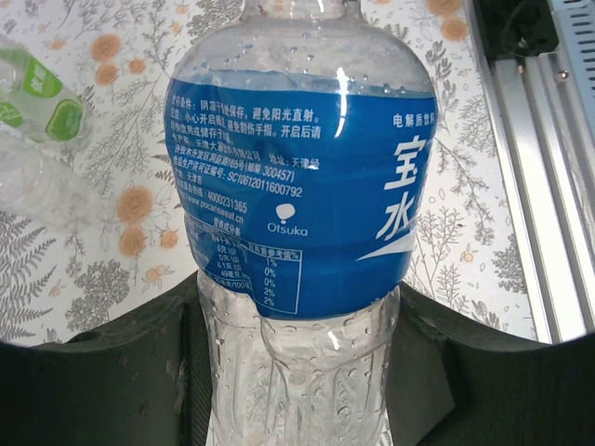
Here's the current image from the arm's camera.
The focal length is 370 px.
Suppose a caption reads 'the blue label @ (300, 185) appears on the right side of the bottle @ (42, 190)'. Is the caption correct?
Yes.
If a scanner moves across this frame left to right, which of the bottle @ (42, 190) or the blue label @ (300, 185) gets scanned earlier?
The bottle.
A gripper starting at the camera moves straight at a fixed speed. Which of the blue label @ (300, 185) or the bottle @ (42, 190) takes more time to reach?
The bottle.
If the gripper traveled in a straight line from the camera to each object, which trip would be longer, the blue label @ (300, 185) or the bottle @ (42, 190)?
The bottle.
